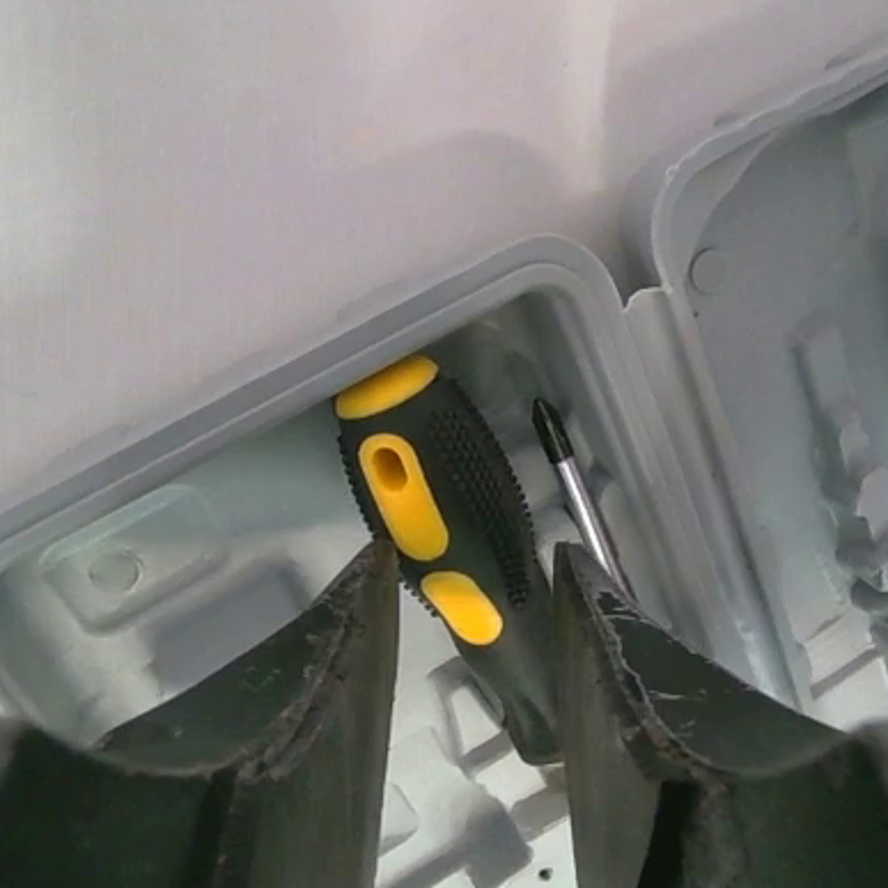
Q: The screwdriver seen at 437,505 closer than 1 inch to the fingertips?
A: Yep
